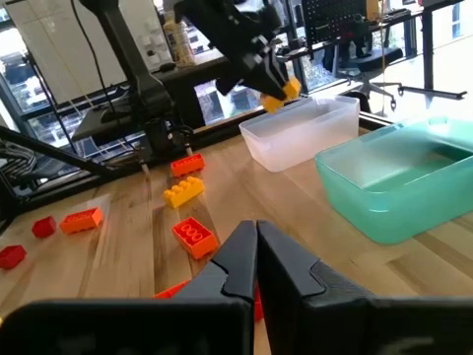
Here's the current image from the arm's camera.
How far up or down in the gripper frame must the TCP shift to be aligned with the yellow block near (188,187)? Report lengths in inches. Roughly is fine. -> Down 6in
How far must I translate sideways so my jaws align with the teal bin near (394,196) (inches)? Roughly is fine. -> Right 5in
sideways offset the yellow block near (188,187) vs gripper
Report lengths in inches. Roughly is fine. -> Left 3in
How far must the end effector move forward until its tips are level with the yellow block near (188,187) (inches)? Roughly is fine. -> 16in
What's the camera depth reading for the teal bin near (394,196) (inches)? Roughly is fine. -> 11in
